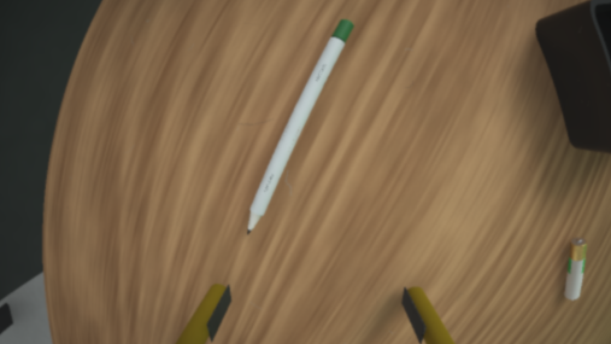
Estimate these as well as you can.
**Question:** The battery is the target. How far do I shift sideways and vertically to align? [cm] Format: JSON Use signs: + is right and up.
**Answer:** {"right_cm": 19.4, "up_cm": 0.6}

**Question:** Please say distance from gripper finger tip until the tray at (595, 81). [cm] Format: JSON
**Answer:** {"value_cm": 20.4}

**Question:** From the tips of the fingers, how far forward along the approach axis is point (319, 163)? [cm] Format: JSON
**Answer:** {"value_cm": 0.8}

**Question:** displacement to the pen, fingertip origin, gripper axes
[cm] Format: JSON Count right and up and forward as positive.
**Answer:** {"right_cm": -0.8, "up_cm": 9.3, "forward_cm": 0.0}

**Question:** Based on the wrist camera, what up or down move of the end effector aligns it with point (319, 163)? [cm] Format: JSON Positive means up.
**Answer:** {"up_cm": 7.2}

